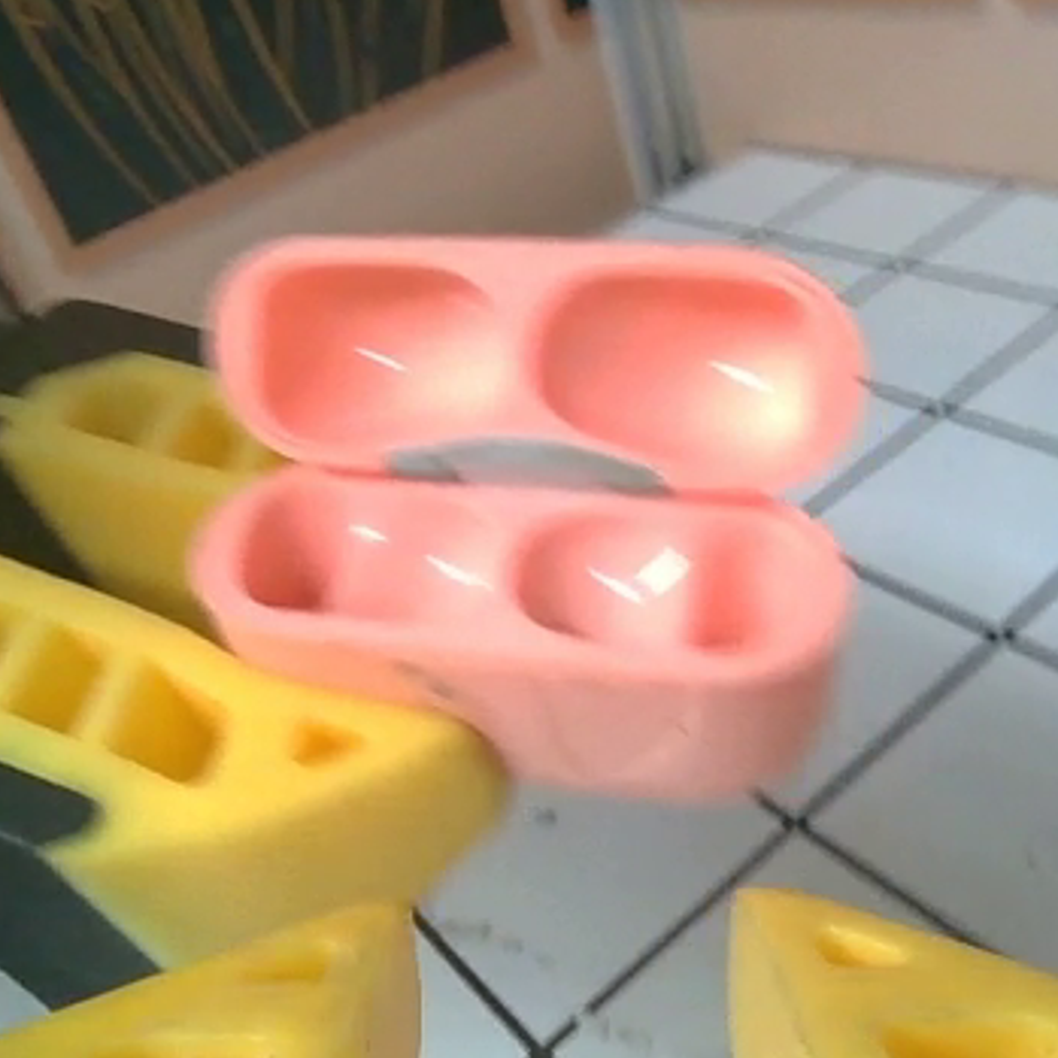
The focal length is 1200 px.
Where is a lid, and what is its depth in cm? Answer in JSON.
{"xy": [695, 362], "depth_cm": 10.9}
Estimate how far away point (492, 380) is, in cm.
11.2
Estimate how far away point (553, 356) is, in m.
0.109
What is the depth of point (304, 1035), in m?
0.069
